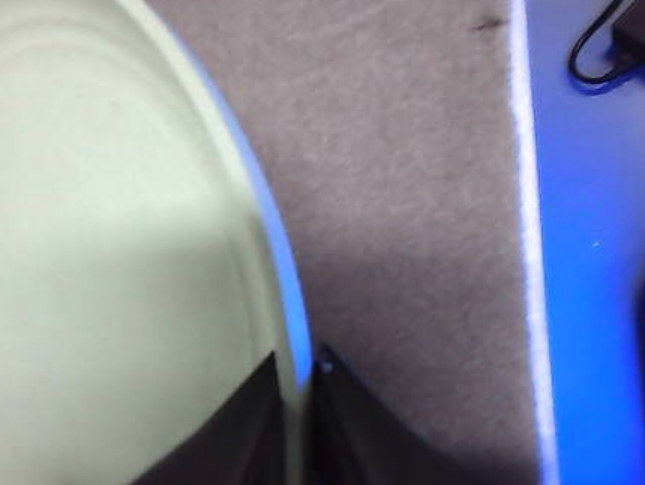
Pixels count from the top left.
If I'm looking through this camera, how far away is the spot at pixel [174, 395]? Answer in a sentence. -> Relative to the camera, the spot at pixel [174, 395] sits at a depth of 15.9 centimeters.
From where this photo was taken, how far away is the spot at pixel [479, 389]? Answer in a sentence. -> The spot at pixel [479, 389] sits 20.8 centimeters from the camera.
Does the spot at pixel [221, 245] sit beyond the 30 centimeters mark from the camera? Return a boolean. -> false
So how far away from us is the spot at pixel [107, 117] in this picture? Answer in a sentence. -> The range from the camera to the spot at pixel [107, 117] is 16.0 centimeters.
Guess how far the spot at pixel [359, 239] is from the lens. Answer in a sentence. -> The estimated depth of the spot at pixel [359, 239] from the camera is 23.4 centimeters.
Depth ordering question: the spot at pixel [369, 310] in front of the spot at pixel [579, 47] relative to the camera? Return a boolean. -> true
